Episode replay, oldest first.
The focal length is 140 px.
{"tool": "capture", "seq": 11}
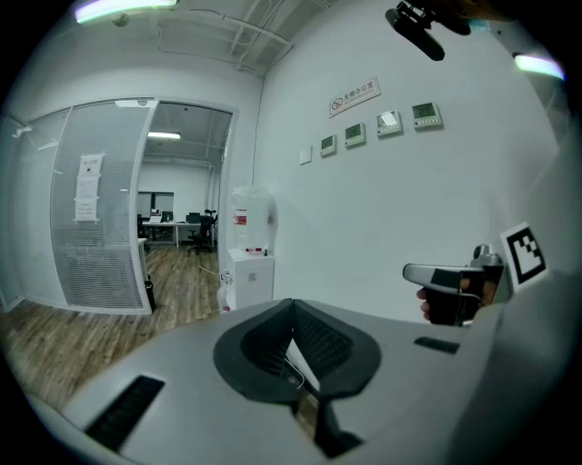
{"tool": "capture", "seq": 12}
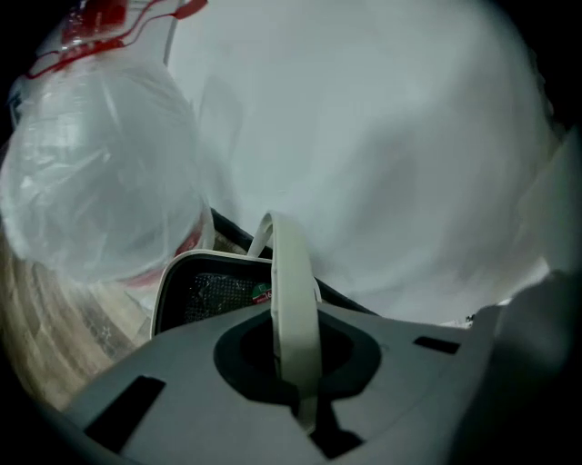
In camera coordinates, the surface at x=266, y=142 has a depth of 0.203 metres.
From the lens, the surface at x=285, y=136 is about 0.187 metres away.
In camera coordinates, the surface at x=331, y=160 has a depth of 0.186 metres.
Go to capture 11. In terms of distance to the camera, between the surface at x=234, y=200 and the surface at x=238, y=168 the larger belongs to the surface at x=238, y=168.
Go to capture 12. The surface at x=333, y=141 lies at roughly 0.167 metres from the camera.
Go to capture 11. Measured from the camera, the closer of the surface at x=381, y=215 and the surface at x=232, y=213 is the surface at x=381, y=215.
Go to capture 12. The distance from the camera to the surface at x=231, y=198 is 0.331 metres.
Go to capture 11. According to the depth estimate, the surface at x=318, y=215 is 0.620 metres from the camera.
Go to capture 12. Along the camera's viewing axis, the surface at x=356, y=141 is 0.154 metres out.
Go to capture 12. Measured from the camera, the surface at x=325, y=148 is 0.178 metres away.
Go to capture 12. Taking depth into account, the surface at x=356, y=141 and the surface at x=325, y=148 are 0.046 metres apart.
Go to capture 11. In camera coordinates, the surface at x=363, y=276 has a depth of 0.439 metres.
